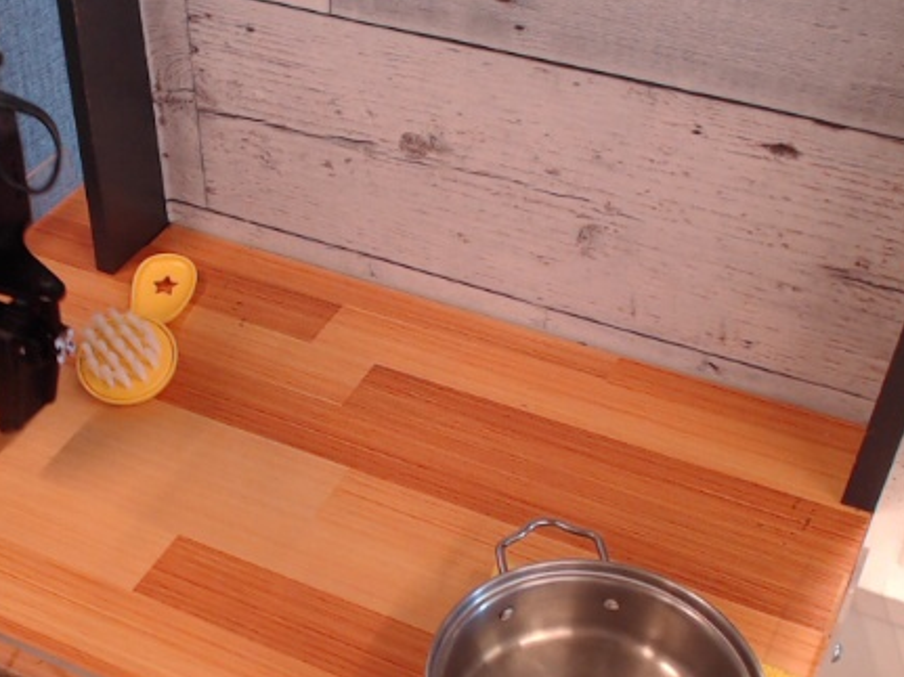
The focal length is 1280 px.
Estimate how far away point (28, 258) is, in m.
0.445
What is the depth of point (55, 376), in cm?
47.9
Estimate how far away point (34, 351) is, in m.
0.452
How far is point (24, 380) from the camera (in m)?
0.454
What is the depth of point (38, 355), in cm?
45.6
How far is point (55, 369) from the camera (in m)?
0.477
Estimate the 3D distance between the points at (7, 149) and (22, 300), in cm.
5.2
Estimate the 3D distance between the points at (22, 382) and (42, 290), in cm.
3.9
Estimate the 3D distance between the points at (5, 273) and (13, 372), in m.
0.035
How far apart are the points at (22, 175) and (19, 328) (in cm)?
5.7
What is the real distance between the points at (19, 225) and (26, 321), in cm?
4.2
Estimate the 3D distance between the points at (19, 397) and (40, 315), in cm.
3.2
